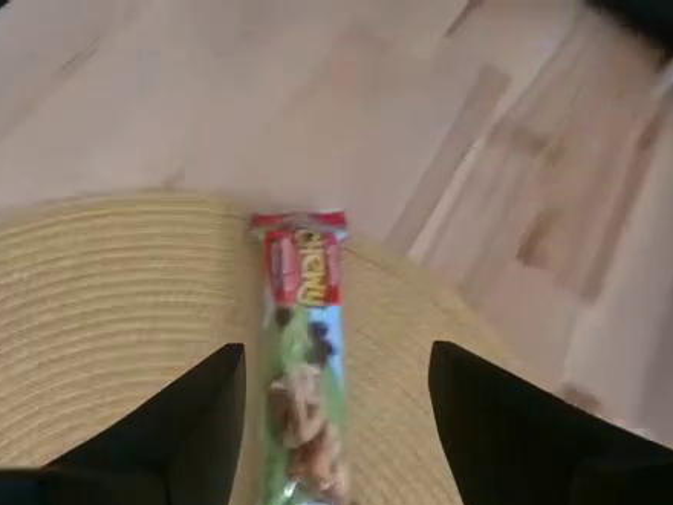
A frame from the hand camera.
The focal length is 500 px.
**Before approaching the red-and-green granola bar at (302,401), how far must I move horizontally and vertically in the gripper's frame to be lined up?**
left: 0.2 in, then down: 2.1 in

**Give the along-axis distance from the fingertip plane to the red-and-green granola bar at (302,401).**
roughly 2.4 in

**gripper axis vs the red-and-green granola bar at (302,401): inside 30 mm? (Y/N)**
N

